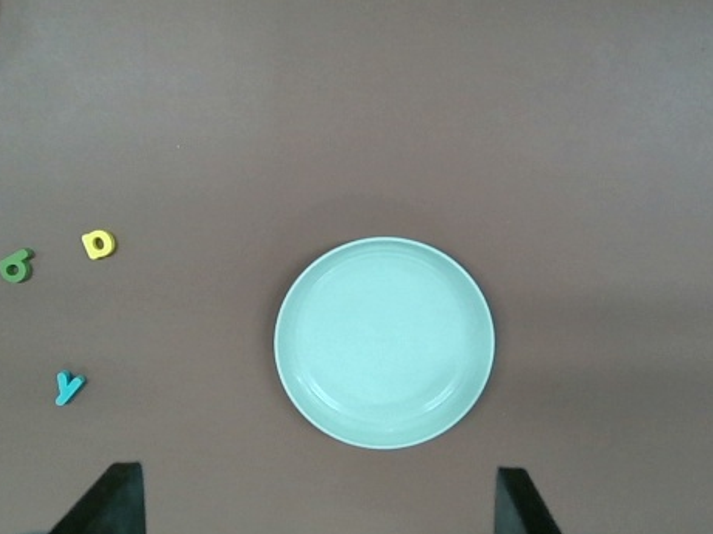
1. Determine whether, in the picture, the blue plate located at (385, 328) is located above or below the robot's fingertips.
The blue plate located at (385, 328) appears above the robot's fingertips in the picture.
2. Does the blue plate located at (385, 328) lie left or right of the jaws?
Right for the blue plate located at (385, 328).
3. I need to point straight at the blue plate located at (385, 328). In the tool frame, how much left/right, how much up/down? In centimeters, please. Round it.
Go 3cm to the right and 5cm down.
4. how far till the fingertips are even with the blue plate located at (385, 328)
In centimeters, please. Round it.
Approx. 39cm.
